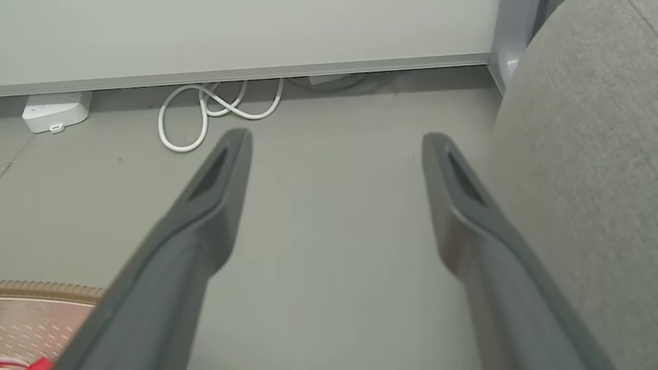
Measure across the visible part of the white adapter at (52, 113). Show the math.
Physical span ≈ 10.0 cm
Edges: (22, 115), (88, 111)
Apparent span = √((88 − 22)² + (115 − 111)²) = 66 px
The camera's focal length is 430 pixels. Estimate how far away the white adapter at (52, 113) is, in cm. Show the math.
Distance = focal length × physical span / apparent span = 430 × 10.0 / 66 = 65.2 cm
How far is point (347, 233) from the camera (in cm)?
51.3
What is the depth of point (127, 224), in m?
0.550
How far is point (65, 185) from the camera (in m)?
0.606
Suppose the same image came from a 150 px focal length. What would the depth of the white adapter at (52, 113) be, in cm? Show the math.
Distance = focal length × physical span / apparent span = 150 × 10.0 / 66 = 22.7 cm
